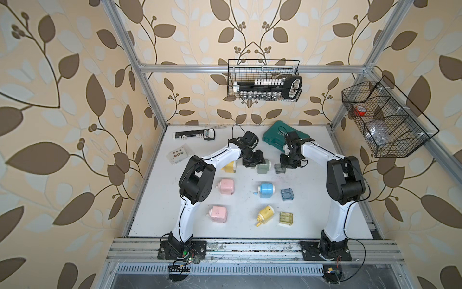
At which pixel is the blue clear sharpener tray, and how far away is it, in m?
(287, 194), 0.920 m
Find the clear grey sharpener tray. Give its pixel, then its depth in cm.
(278, 170), 100.0 cm
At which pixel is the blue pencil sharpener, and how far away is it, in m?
(265, 190), 0.850 m
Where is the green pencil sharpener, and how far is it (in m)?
(262, 169), 0.956 m
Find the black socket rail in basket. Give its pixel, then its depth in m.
(289, 87), 0.850 m
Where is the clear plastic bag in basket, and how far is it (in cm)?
(378, 133), 71.2 cm
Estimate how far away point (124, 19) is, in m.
0.778
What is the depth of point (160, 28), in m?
0.809
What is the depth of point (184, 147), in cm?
108.4
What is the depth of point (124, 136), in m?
0.864
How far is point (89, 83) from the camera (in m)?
0.647
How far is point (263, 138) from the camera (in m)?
1.113
